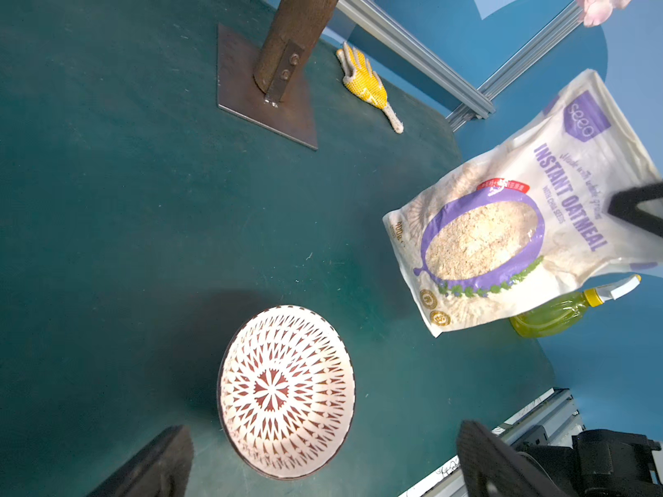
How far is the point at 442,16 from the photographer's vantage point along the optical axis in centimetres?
59.9

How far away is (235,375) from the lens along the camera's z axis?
0.208 m

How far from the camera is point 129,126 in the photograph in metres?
0.256

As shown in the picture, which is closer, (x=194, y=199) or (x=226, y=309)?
(x=226, y=309)

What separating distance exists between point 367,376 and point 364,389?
0.045 feet

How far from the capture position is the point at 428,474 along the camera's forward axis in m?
0.304

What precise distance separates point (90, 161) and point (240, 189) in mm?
122

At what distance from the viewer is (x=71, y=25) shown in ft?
0.853

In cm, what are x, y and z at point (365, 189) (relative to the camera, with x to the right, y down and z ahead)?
(5.1, -8.2, 43.2)

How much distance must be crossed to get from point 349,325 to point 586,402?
63.0cm

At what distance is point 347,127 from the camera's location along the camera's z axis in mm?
467

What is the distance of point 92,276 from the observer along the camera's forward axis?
0.197 meters

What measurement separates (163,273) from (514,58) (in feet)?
2.783

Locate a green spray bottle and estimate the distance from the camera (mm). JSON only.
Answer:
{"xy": [552, 315], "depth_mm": 546}

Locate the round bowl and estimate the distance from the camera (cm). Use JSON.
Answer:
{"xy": [284, 392], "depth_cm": 23.3}

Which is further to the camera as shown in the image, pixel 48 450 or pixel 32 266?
pixel 32 266

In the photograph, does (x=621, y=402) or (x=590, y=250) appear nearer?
(x=590, y=250)

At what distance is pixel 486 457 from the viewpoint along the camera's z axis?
71 mm

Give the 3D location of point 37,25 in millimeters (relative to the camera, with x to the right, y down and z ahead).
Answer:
(-249, -177, 244)
